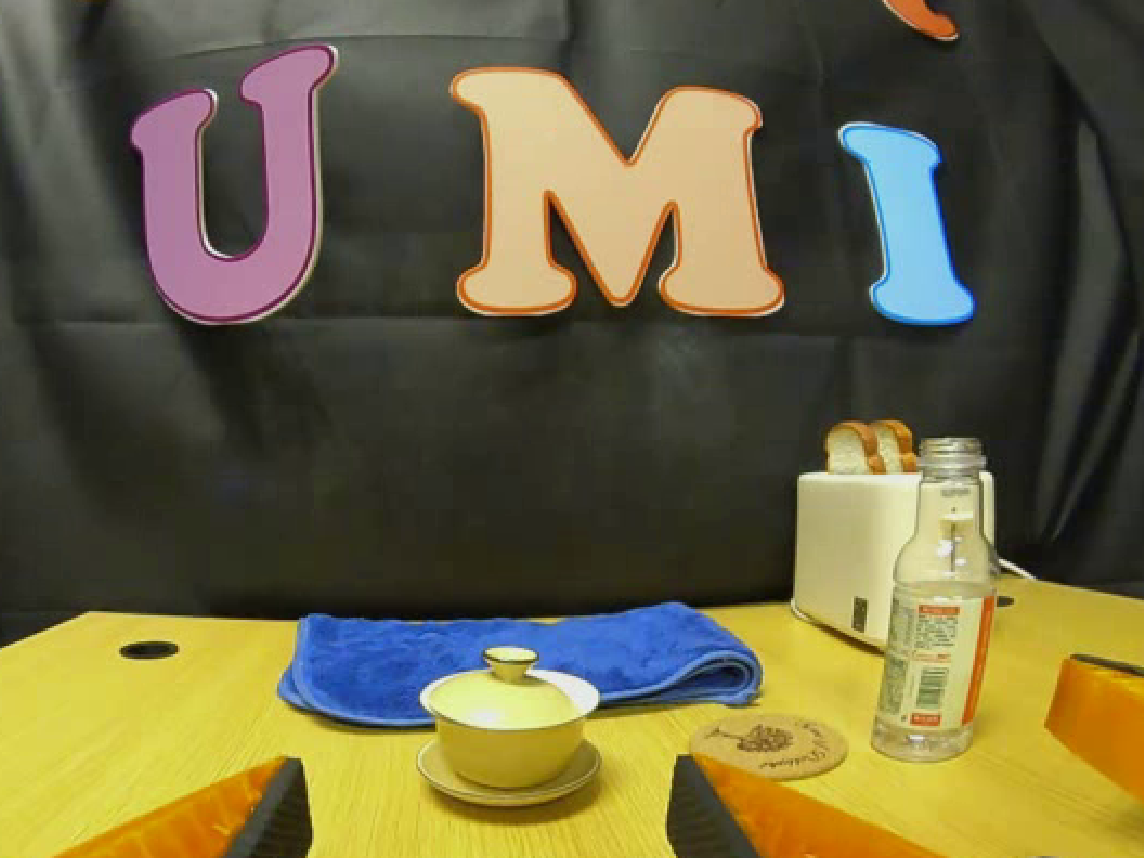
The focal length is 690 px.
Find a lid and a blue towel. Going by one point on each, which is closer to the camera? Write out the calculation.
Lid: pixel (492, 698), depth ≈ 29.2 cm
Blue towel: pixel (655, 655), depth ≈ 46.5 cm
Depths: 29.2 < 46.5
Closer: lid
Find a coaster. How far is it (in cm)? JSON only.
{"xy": [781, 746], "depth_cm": 32.6}
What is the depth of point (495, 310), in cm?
64.1
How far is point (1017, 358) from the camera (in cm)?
66.2
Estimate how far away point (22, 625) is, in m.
0.641
